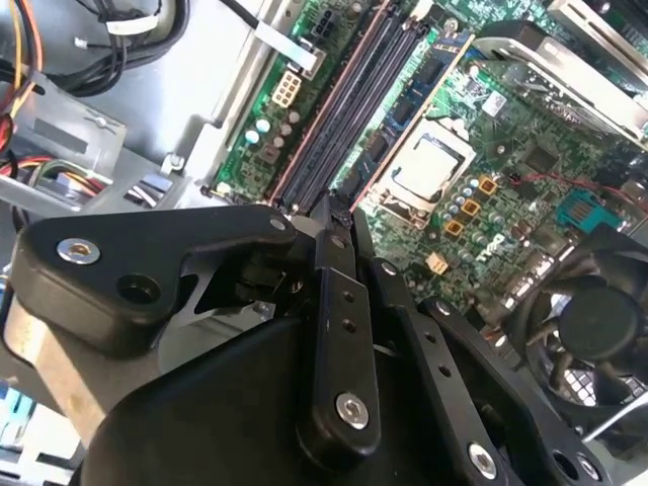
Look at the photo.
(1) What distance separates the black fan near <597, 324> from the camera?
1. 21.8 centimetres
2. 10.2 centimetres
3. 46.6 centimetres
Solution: 1
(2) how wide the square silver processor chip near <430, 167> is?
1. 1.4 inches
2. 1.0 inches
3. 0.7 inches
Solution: 1
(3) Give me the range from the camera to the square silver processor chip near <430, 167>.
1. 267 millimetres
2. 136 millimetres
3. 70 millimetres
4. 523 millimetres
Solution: 1
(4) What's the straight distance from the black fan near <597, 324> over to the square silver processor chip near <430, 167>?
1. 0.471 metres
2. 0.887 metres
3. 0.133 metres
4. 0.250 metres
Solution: 3
